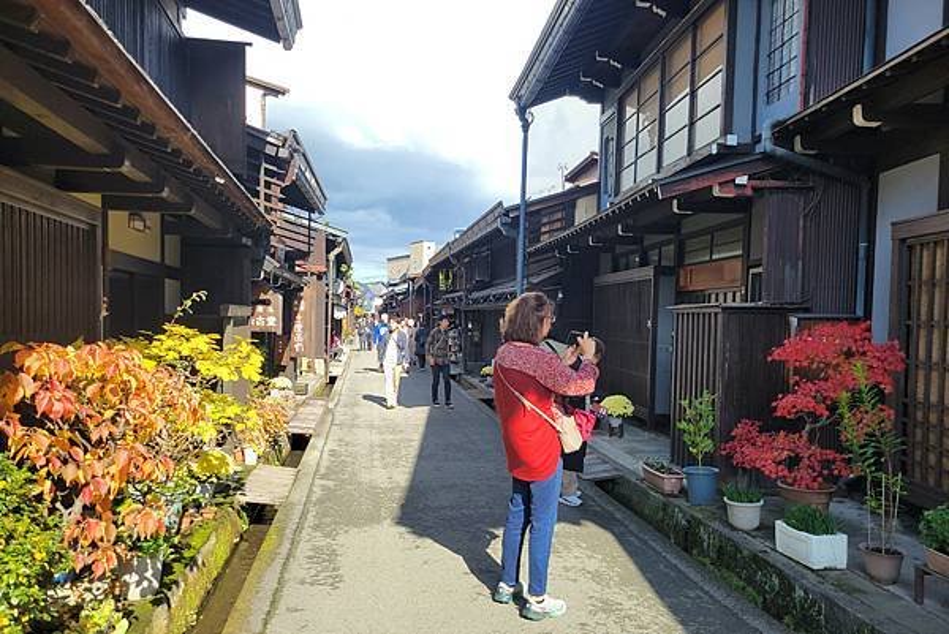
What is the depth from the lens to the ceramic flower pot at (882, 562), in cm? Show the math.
Opposite edges: (861, 557), (904, 557)
Real size across the view ≈ 30.0 cm
Apparent size = 904 - 861 = 43 px
Focal length ≈ 640 px
Depth = focal length × real size / apparent size = 640 × 30.0 / 43 = 446.5 cm
